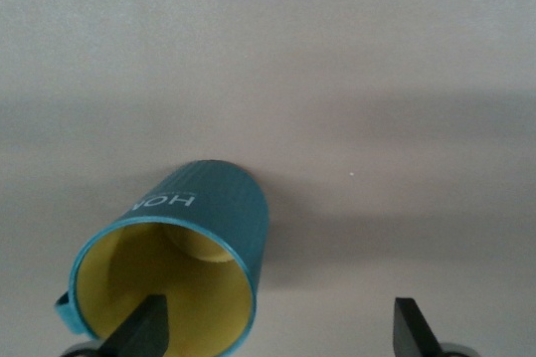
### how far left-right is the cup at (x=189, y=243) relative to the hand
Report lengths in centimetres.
My estimate is 7.3 centimetres to the left.

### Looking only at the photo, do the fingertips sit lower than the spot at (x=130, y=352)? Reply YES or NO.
NO.

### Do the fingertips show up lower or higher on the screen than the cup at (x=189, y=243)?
In the camera image, the fingertips appear lower than the cup at (x=189, y=243).

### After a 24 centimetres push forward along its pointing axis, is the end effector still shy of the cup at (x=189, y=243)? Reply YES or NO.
NO

